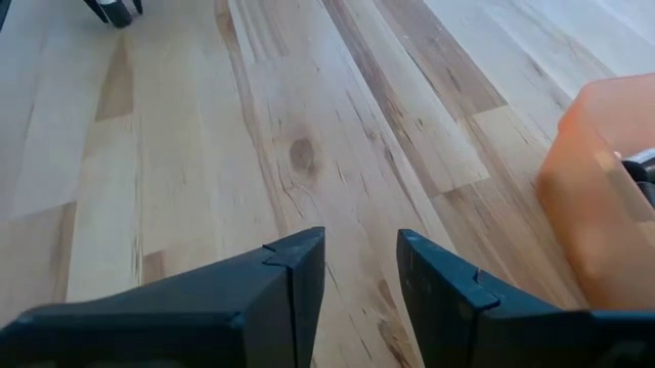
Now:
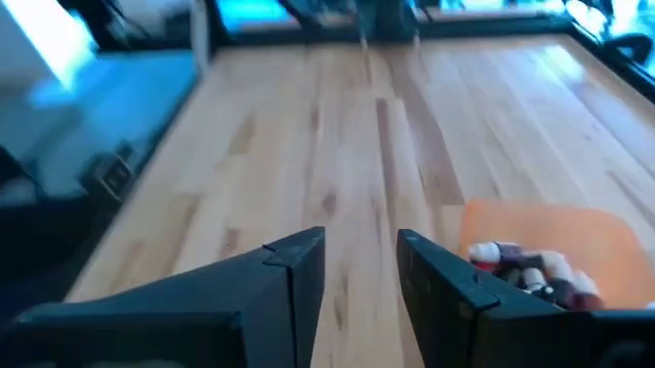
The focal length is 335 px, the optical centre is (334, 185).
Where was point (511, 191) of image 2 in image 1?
[557, 64]
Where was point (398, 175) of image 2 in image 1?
[391, 80]
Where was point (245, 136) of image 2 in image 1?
[120, 80]
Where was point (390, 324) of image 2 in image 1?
hidden
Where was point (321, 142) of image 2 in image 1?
[252, 59]
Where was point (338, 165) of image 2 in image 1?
[292, 88]
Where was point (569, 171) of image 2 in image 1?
[617, 16]
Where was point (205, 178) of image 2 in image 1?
[69, 171]
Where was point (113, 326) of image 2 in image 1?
on the gripper
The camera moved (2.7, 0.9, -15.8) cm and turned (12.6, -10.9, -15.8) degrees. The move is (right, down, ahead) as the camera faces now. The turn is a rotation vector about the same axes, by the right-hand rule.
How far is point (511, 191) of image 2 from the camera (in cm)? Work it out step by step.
Same point in image 1: (557, 64)
Lens distortion: small
Corrected for the turn = (557, 64) rotated by (-12.6, 10.9, 15.8) degrees = (671, 210)
Disparity in x = 671 − 511 = 160 px
Pixels from centre = 671 − 334 = 337 px
Depth = (focal length × move right − pixels from centre × move ahead) ÷ disparity = (335 × 2.7 − 337 × (-15.8)) ÷ 160 = (904.5 − (-5324.6)) ÷ 160 = 6229.1 ÷ 160 = 38.9 cm
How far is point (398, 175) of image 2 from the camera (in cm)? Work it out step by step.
Same point in image 1: (391, 80)
Lens distortion: small
Corrected for the turn = (391, 80) rotated by (-12.6, 10.9, 15.8) degrees = (473, 181)
Disparity in x = 473 − 398 = 75 px
Pixels from centre = 473 − 334 = 139 px
Depth = (focal length × move right − pixels from centre × move ahead) ÷ disparity = (335 × 2.7 − 139 × (-15.8)) ÷ 75 = (904.5 − (-2196.2)) ÷ 75 = 3100.7 ÷ 75 = 41.3 cm
